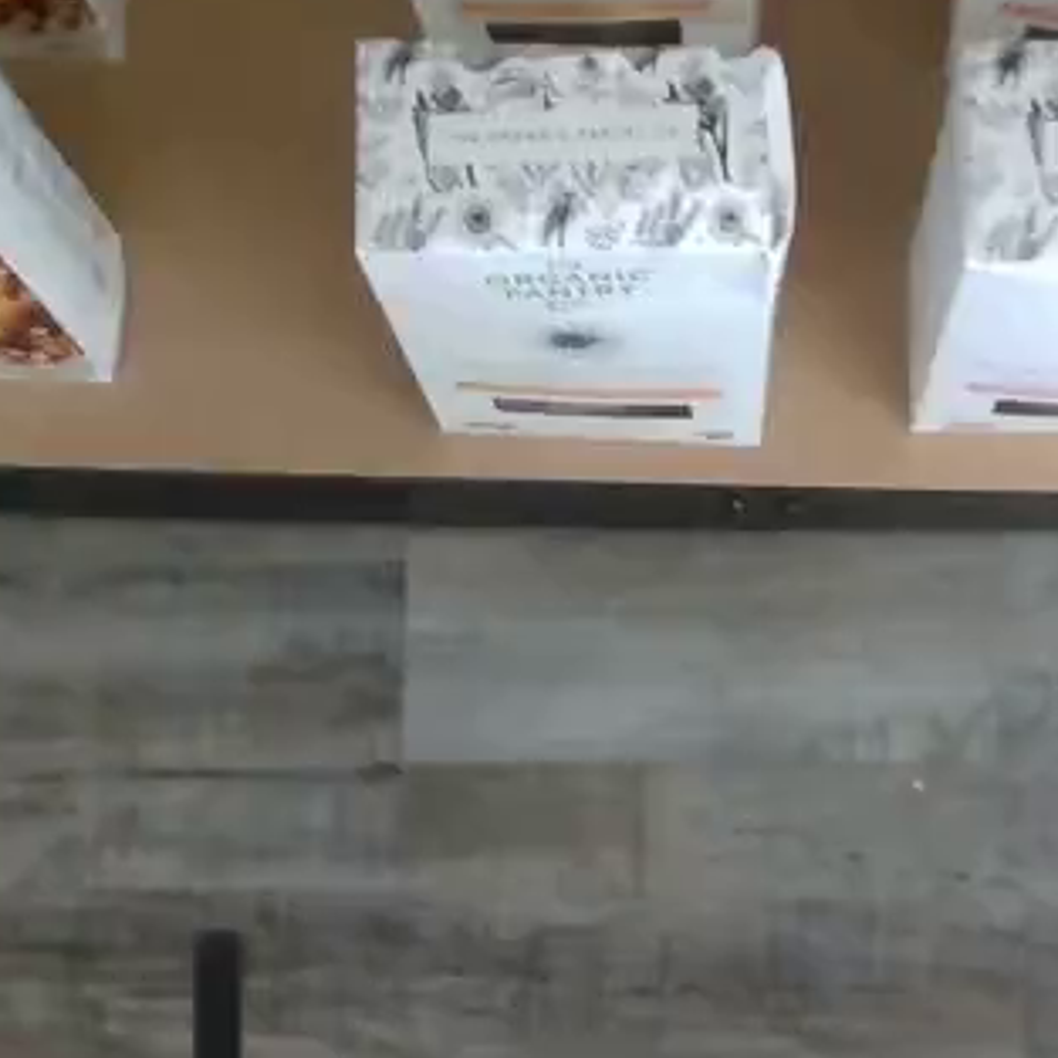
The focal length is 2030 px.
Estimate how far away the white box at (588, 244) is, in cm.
57.7
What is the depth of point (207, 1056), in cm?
80.3
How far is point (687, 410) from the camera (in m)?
0.712
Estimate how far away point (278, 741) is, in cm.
82.0
